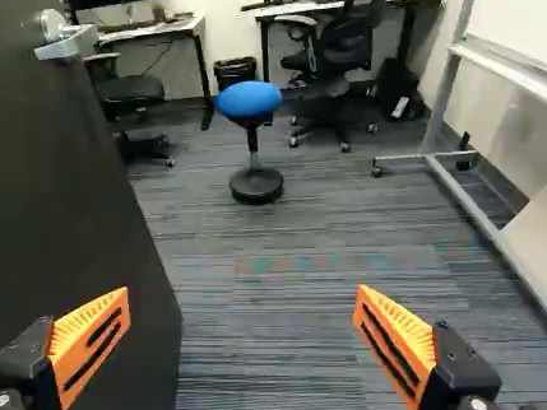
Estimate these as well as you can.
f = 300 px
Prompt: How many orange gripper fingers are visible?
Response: There are two orange gripper fingers.

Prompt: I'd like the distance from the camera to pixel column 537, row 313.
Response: 3.9 feet.

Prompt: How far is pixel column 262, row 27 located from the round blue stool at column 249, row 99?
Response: 4.6 feet.

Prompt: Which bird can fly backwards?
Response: The hummingbird.

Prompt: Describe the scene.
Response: This is an office-like room with a striped grey carpet, seen from between two orange gripper fingers. A stool with a blue seat stands on the floor, with desks, black office chairs and a black bin behind it. A dark panel fills the left side, and a metal frame on wheels stands on the right.

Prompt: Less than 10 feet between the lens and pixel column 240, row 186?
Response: Yes.

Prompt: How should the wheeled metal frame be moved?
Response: Hold the frame firmly and roll it slowly on its casters, keeping it upright.

